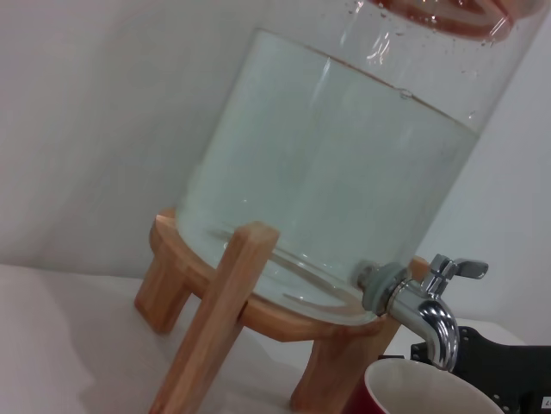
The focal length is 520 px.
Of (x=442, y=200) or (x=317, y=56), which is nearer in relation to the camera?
(x=317, y=56)

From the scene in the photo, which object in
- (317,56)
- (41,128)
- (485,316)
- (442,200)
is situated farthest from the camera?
(485,316)

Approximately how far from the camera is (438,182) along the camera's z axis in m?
0.28

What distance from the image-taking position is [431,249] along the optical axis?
2.213 ft

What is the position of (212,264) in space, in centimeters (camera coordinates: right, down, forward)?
(-3.1, 2.9, 27.8)

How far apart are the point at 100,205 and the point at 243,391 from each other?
17.9 centimetres

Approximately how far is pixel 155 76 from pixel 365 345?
246mm

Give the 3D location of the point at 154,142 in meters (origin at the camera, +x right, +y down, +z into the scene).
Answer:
(-0.090, -0.052, 0.413)

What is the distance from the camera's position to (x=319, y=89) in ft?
0.86

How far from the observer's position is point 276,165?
27.8 cm

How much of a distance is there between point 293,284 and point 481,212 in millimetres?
478

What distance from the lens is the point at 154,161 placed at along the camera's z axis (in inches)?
16.54

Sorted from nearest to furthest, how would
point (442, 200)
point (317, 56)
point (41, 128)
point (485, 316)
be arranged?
point (317, 56)
point (442, 200)
point (41, 128)
point (485, 316)

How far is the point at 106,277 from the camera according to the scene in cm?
44.0

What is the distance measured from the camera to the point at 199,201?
309 millimetres

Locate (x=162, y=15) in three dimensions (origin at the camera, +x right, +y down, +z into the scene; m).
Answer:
(-0.076, -0.136, 0.372)

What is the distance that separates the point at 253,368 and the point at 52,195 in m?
0.20

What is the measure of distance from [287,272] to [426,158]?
0.313ft

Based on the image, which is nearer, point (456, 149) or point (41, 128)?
point (456, 149)

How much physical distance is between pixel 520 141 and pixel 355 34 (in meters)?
0.48

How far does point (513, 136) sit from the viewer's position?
25.38 inches

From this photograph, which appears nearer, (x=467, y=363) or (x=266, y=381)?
(x=467, y=363)

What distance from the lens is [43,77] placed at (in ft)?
1.16
